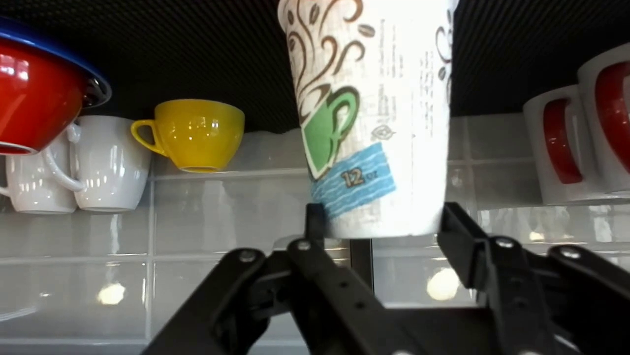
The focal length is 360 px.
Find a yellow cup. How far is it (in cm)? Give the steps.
Location: (202, 132)
Edge pixels: (130, 128), (241, 140)
Span in the image = √((241 - 130)² + (140 - 128)²) = 112 px
Real span ≈ 11.3 cm
Depth = focal length · real span / span in the image = 360 · 11.3 / 112 = 36.3 cm
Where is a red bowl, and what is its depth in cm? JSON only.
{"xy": [34, 93], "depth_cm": 22.5}
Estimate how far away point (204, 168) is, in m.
0.392
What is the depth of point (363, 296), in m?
0.090
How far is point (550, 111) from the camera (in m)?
0.337
